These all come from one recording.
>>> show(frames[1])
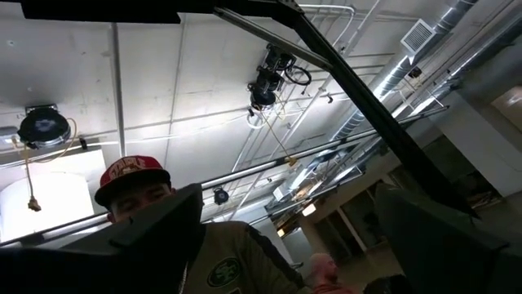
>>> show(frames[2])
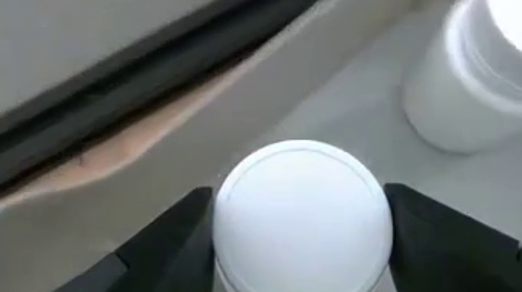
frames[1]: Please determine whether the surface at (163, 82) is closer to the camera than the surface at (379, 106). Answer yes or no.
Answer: no
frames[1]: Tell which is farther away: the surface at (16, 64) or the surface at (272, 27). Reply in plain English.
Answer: Farther: the surface at (272, 27)
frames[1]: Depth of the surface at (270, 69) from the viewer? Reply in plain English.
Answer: It's roughly 9.0 feet from the lens.
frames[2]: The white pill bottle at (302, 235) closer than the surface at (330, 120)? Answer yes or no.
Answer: yes
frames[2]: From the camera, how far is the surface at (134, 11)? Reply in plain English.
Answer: It's roughly 3.7 feet from the lens.
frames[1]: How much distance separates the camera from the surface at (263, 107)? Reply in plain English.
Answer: The surface at (263, 107) sits about 10.2 feet away.
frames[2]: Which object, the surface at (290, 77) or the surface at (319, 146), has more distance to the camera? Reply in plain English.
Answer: My answer is the surface at (290, 77).
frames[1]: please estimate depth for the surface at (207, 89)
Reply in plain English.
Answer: It's about 9.2 feet away.
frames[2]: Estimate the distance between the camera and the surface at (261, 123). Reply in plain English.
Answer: 0.6 feet from the camera.
